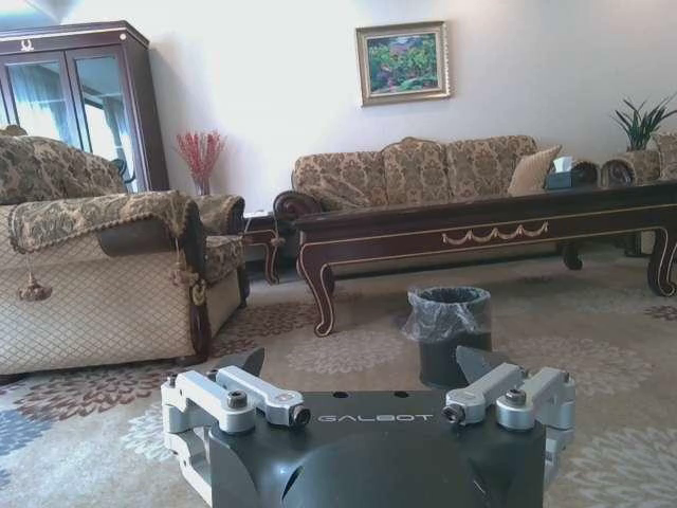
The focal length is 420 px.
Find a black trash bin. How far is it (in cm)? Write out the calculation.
Location: (450, 318)
Edges: (413, 338), (490, 337)
Size in the image = sqrt((490 - 413)**2 + (338 - 337)**2) = 77 px
Physical size ~ 21.7 cm
Distance = focal length * physical size / size in the image = 420 * 21.7 / 77 = 118.4 cm
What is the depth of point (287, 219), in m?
2.85
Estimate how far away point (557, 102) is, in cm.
368.7
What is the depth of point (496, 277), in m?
2.54
